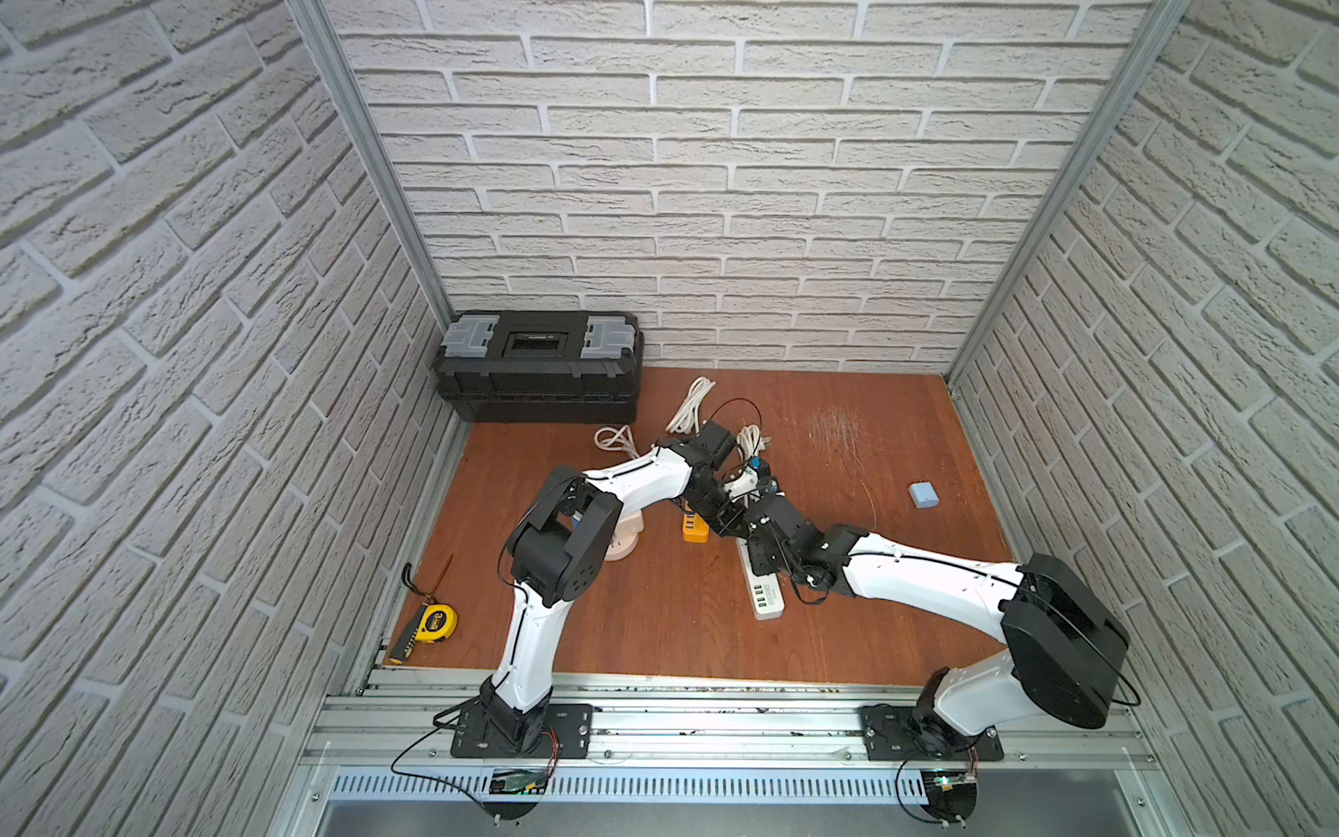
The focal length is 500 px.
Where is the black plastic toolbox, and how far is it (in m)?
(489, 366), 1.005 m
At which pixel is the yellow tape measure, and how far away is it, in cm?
(432, 623), 83.5 cm
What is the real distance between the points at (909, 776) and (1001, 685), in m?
0.31
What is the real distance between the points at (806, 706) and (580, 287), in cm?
90.1
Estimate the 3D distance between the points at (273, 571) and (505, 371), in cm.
48.9
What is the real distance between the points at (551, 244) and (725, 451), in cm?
55.8
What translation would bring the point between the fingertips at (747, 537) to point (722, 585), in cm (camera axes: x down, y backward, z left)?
8.1, 2.2, 4.8
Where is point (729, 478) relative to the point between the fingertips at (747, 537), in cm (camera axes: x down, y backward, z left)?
-11.5, 6.8, 3.8
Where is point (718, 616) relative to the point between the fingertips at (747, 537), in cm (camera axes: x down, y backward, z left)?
12.4, 5.4, 5.6
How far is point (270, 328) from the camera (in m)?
0.66
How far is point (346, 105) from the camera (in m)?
0.79
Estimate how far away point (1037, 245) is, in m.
0.96
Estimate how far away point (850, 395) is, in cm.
120.5
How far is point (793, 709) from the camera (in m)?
0.79
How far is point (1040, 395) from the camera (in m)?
0.97
